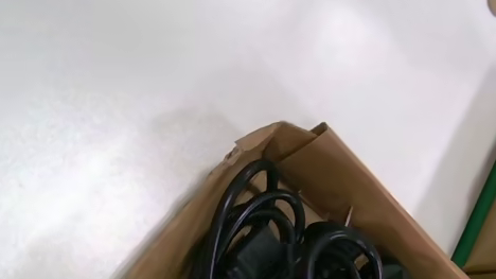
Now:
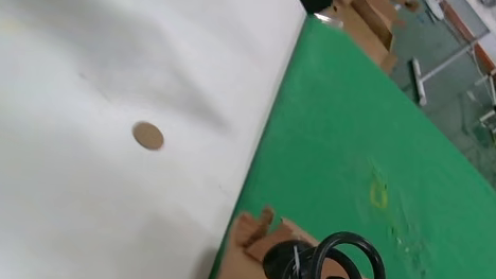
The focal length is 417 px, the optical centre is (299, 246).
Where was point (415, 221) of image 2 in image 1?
out of view
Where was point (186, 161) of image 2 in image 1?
out of view
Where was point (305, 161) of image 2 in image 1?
out of view
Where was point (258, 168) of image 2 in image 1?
out of view
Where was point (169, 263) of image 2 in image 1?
out of view
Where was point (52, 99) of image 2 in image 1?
out of view
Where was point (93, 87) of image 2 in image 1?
out of view
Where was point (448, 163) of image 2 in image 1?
out of view
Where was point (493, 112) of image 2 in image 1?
out of view
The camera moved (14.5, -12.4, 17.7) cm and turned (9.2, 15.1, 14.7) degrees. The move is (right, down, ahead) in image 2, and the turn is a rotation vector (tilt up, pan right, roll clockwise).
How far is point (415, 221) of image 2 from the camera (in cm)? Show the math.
Same point in image 1: out of view, so can't triangulate
Depth by eye ≈ 57.5 cm
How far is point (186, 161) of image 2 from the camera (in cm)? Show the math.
Same point in image 1: out of view, so can't triangulate
Depth by eye ≈ 35.3 cm
